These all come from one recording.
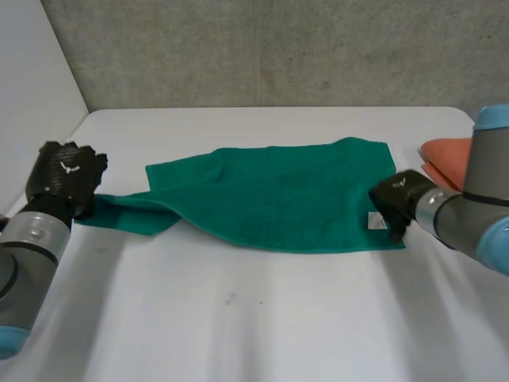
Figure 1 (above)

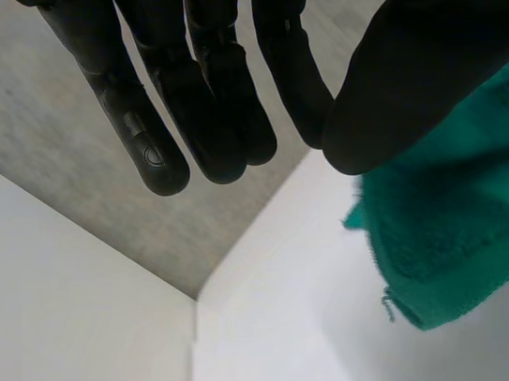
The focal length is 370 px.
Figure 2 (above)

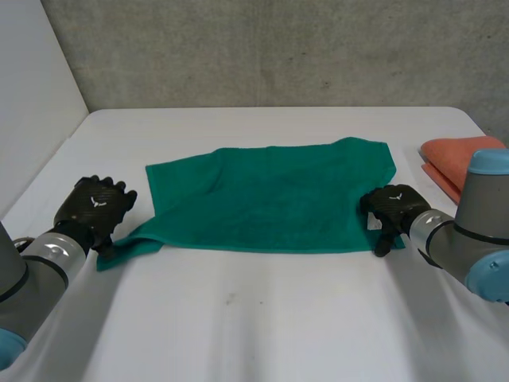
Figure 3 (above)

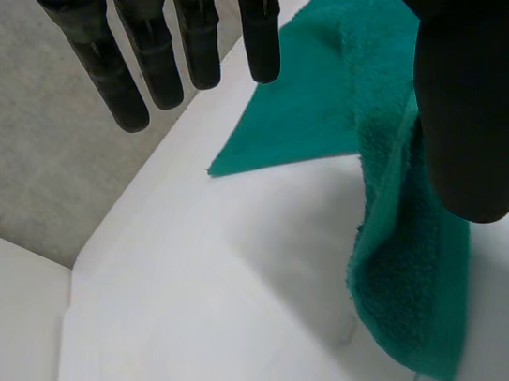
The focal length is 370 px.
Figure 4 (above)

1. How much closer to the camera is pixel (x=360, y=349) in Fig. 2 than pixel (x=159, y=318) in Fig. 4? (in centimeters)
4.2 centimetres
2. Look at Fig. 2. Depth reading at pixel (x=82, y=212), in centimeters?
66.7 centimetres
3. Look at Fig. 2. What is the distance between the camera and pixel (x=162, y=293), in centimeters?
65.1 centimetres
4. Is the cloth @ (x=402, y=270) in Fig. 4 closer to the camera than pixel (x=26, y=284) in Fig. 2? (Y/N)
Y
